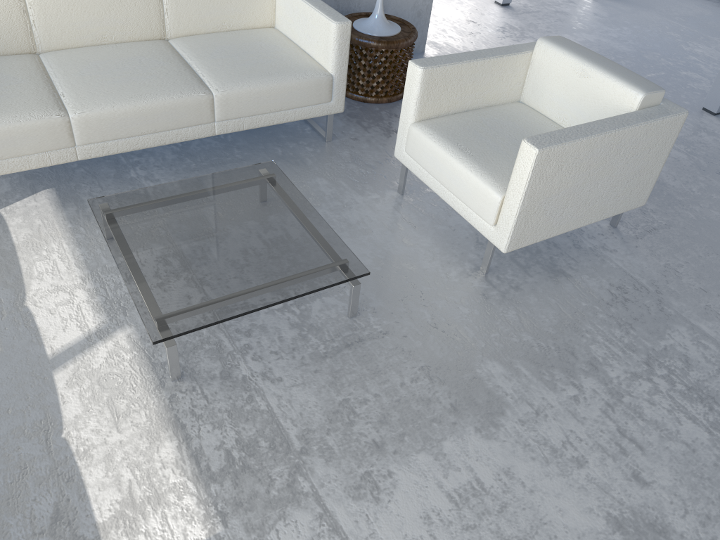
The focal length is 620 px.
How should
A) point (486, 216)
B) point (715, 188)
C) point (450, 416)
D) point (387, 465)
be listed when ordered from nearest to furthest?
point (387, 465) < point (450, 416) < point (486, 216) < point (715, 188)

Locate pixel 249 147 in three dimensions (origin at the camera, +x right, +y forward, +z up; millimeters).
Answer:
(-528, 2993, 589)

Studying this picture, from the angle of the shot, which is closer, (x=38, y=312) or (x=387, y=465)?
(x=387, y=465)

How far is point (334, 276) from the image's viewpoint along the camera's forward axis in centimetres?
206

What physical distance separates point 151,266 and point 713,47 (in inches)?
184

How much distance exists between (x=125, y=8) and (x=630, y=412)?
2628 mm

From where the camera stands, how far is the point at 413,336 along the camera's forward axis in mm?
2148

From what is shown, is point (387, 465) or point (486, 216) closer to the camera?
point (387, 465)

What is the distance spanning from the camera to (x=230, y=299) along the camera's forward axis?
1.93 metres

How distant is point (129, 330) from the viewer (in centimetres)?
204

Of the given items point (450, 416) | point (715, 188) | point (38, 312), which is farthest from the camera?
point (715, 188)

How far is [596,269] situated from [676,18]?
12.6 ft

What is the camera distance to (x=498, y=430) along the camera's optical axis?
6.18 ft

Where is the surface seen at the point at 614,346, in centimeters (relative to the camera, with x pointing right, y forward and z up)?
(90, 221, -27)

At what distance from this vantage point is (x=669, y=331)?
7.53 ft

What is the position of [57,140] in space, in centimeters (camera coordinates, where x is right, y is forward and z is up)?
(-115, 238, 49)

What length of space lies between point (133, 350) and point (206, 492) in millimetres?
567

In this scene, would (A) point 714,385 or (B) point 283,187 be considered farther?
(B) point 283,187

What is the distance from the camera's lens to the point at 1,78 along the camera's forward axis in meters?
2.47

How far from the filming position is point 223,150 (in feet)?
9.66

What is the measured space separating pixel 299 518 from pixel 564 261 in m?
1.53

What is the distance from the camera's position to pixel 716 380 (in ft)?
6.99

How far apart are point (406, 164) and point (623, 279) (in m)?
1.00
